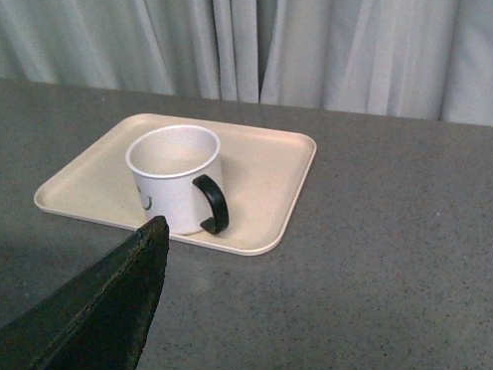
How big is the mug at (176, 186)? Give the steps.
True span ≈ 11.9 cm
Opposite edges: (170, 126), (182, 234)
Apparent span = √((182 − 170)² + (234 − 126)²) = 109 px
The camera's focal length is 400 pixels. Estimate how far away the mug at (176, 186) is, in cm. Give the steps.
Depth = focal length × true span / apparent span = 400 × 11.9 / 109 = 43.7 cm
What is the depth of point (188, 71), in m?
0.686
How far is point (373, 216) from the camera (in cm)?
43.9
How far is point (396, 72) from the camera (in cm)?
58.5
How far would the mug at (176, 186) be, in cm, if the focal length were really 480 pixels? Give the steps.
Depth = focal length × true span / apparent span = 480 × 11.9 / 109 = 52.4 cm
